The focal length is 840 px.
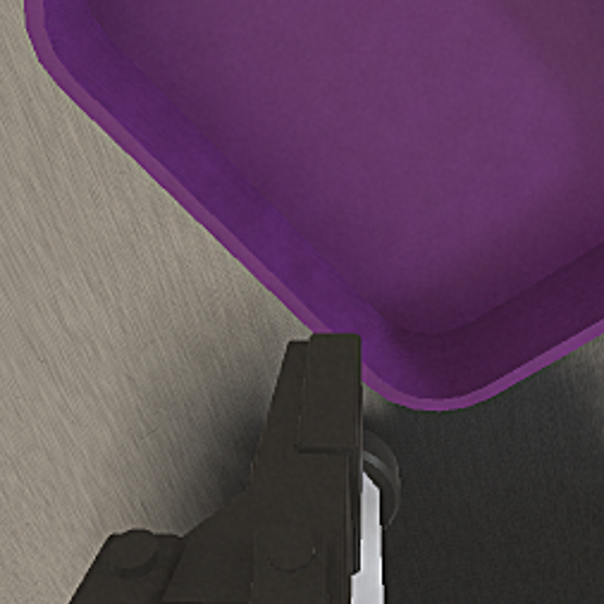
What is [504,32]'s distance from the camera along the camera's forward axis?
35.8 cm

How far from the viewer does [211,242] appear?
43.9 cm

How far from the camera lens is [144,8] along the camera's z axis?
362mm

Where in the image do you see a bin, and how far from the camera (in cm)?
(414, 41), 36.3 cm

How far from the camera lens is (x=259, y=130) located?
395 mm

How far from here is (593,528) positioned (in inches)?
21.82

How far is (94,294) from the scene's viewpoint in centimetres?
46.4
